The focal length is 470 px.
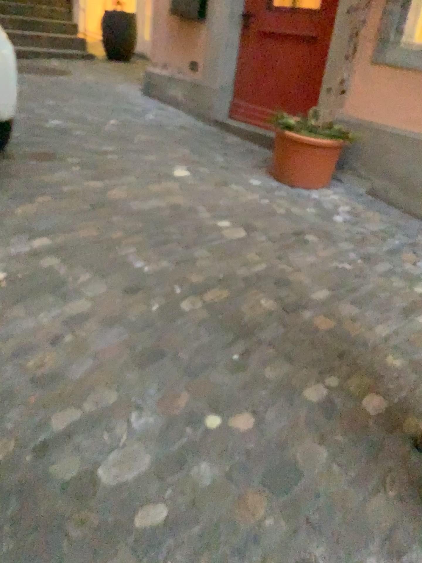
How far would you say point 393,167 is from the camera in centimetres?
322

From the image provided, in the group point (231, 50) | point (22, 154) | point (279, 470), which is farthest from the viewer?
point (231, 50)

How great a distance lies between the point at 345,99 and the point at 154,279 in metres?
2.19

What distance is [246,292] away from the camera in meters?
2.11

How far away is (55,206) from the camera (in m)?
2.53

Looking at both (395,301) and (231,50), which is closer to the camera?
(395,301)

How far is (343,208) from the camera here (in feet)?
10.4

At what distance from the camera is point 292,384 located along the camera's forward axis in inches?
65.2

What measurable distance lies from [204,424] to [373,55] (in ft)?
9.29

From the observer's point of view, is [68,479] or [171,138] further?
[171,138]

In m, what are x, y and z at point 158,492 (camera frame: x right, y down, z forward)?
(-0.14, 0.57, 1.23)

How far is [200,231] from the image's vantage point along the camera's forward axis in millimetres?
2564

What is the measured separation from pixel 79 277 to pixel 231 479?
1.09 meters

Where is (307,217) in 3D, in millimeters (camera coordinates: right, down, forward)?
(608, -359, 2945)

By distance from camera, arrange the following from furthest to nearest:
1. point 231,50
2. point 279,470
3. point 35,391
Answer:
point 231,50 > point 35,391 > point 279,470

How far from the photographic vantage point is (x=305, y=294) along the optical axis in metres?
2.16

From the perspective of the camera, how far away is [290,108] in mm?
3980

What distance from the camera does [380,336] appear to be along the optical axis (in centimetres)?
198

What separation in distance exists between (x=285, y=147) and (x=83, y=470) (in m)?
2.60

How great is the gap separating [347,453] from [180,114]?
3.92 metres

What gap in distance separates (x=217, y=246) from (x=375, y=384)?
1.06 meters

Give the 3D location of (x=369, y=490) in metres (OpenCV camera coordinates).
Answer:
(0.45, 0.61, 1.34)

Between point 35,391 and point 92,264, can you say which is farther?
point 92,264
